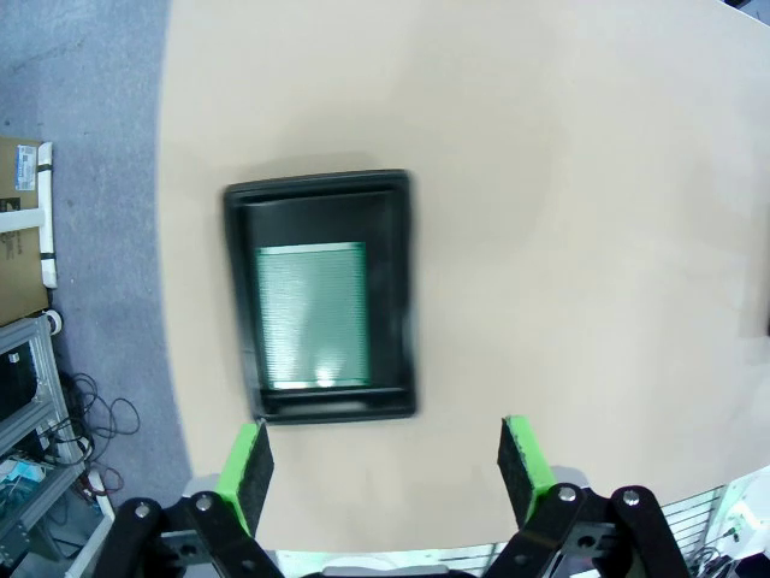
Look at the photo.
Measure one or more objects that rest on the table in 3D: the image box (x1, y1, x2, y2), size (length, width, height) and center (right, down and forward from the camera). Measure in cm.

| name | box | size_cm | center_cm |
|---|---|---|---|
| black plastic tray | [224, 170, 416, 423] | [18.8, 13.2, 3.3] | [-4.6, 1.1, 32.3] |

